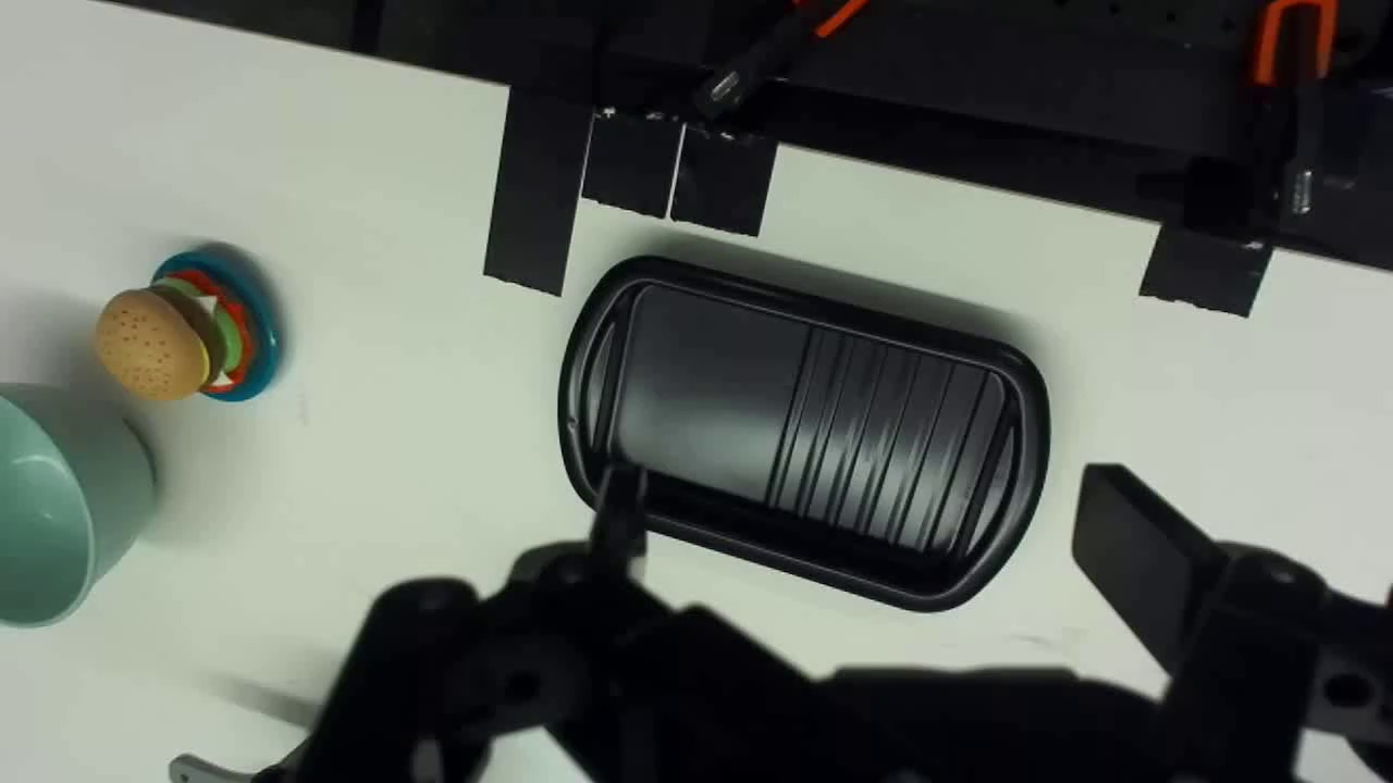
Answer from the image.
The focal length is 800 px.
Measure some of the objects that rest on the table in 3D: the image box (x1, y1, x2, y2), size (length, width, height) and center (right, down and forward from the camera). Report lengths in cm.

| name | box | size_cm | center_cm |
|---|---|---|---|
| blue toy plate | [152, 251, 282, 402] | [9.6, 5.8, 1.7] | [-29.6, -4.3, 51.1] |

